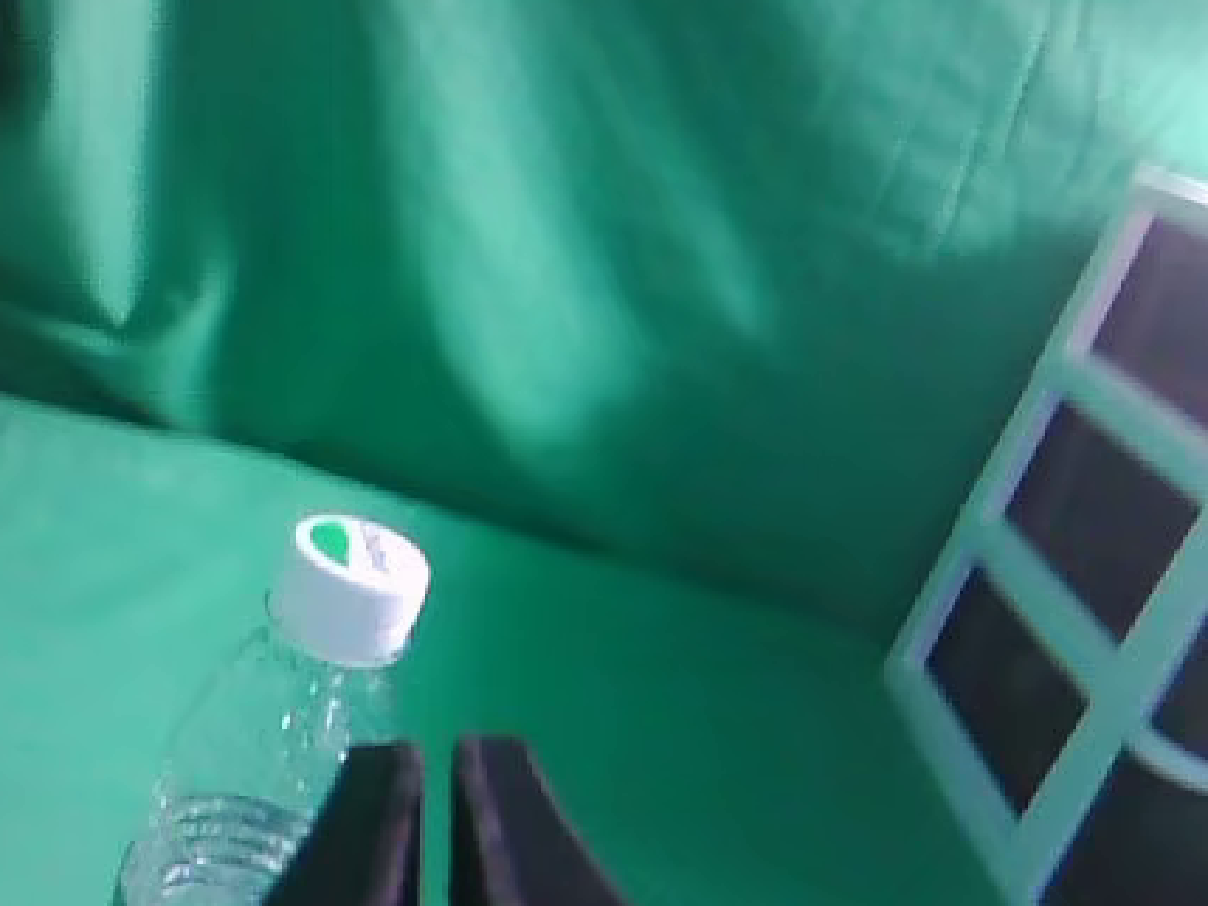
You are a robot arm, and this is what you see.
1. For a two-finger grasp, how wide is the white cap at pixel [347, 597]? I need it in inches. Round it. Number only.
1
2. what is distance of the white cap at pixel [347, 597] to the camera
I need it in inches. Round it. Number only.
11
